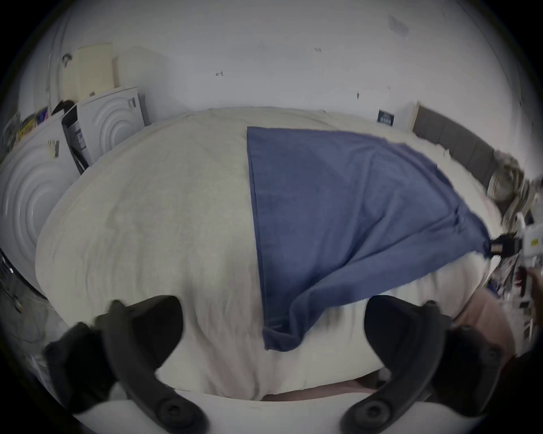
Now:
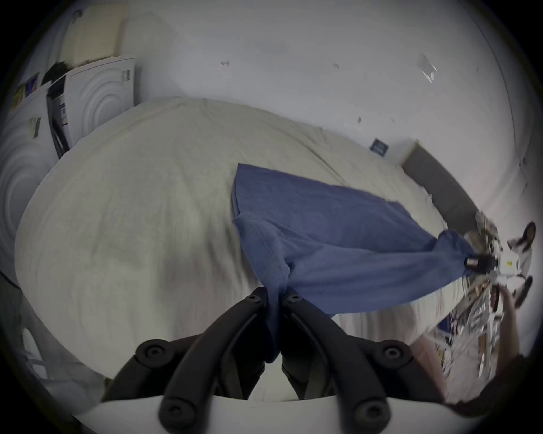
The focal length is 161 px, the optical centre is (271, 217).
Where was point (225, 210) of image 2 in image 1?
[247, 159]
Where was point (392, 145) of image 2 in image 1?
[397, 113]
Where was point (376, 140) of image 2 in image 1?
[380, 111]
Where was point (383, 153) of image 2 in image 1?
[391, 123]
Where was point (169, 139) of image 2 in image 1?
[185, 133]
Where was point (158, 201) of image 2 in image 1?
[181, 165]
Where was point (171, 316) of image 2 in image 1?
[189, 250]
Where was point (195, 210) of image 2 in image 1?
[218, 163]
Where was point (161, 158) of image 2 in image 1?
[180, 143]
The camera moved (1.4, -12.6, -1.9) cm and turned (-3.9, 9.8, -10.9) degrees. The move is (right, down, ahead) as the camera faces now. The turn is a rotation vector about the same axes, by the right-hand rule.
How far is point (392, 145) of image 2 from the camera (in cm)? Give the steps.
Match in image 1: (397, 113)
Lens distortion: too large to triangulate
Depth ≈ 104.4 cm
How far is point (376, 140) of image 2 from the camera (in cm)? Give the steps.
Match in image 1: (380, 111)
Lens distortion: too large to triangulate
Depth ≈ 102.7 cm
